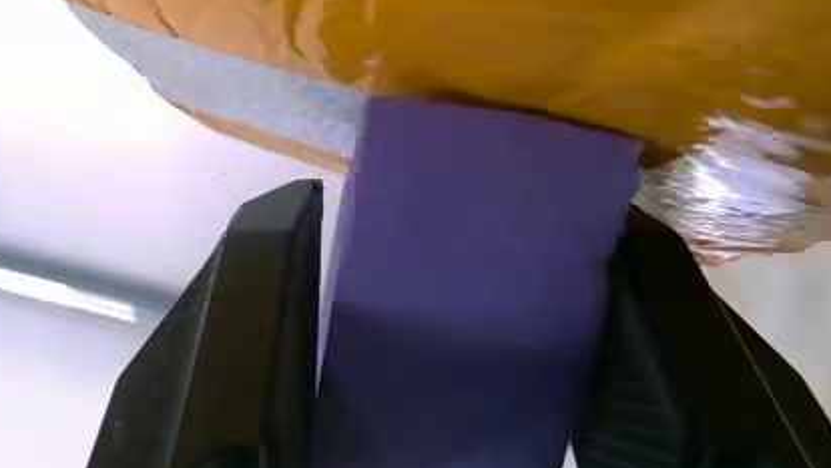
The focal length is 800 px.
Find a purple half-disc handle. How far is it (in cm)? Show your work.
Location: (482, 215)
Opposite edges: (334, 301), (591, 362)
Apparent size = sqrt((591 - 334)^2 + (362 - 301)^2) = 264 px
True size: about 2.5 cm
Distance = focal length * true size / apparent size = 800 * 2.5 / 264 = 7.6 cm
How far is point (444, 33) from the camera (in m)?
0.063
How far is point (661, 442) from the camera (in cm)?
6.5
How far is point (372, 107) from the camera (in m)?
0.073
